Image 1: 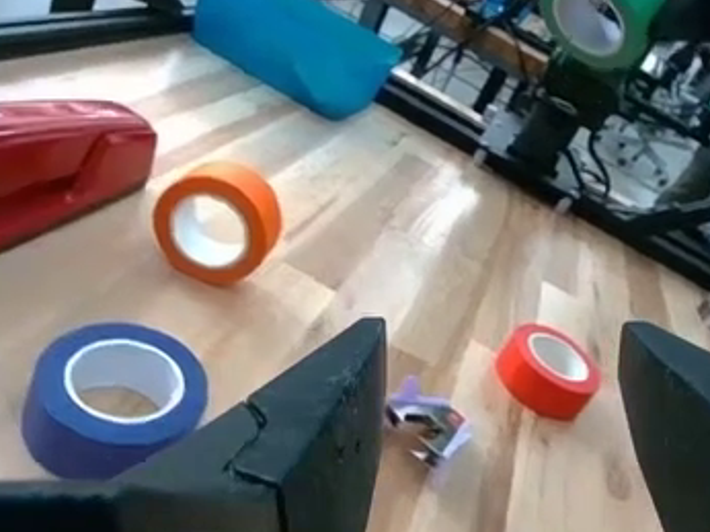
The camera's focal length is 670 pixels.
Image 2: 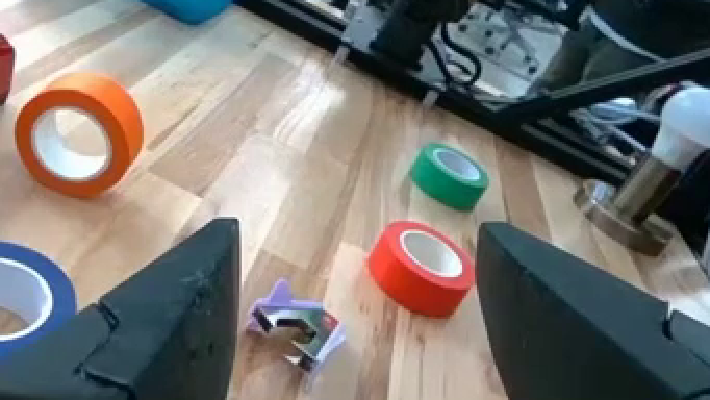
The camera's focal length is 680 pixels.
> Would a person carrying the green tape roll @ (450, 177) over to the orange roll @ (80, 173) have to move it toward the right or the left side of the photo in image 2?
Left.
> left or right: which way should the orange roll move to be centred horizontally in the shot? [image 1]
Right.
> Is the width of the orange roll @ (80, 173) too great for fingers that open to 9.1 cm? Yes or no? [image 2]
No.
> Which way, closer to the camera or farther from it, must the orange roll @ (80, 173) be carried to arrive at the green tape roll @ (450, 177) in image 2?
Farther.
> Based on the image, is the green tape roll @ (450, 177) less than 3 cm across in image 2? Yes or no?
No.
